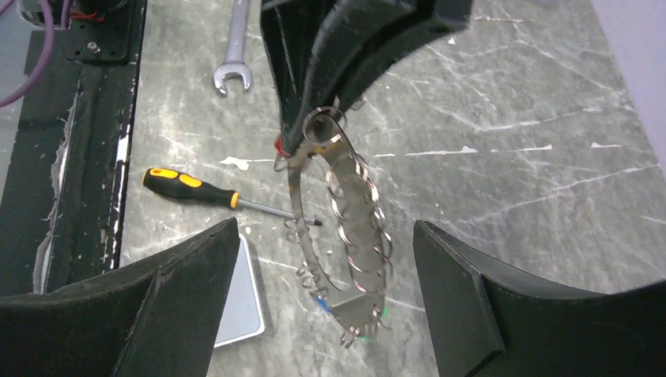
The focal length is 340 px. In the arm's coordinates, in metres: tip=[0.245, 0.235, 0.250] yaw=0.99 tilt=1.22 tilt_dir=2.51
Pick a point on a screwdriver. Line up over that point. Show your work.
Screwdriver: at (172, 184)
Spot straight below the gripper: (307, 278)
Gap right in the picture ≈ -0.148 m
Gap up in the picture ≈ 0.093 m
Picture right, in the arm's axes = (cos(yaw), sin(yaw)) = (cos(0.99), sin(0.99)) = (0.549, 0.836)
Picture up, in the arm's axes = (-sin(yaw), cos(yaw)) = (-0.836, 0.549)
Move = gap right * picture right + gap up * picture up = -0.148 * (0.549, 0.836) + 0.093 * (-0.836, 0.549) = (-0.159, -0.073) m
Target = tip + move = (0.245, 0.235) + (-0.159, -0.073) = (0.086, 0.162) m
Length of the move = sqrt((-0.159)^2 + (-0.073)^2) = 0.175 m
Already lined up (within 0.02 m)? 0.175 >= 0.02, so no
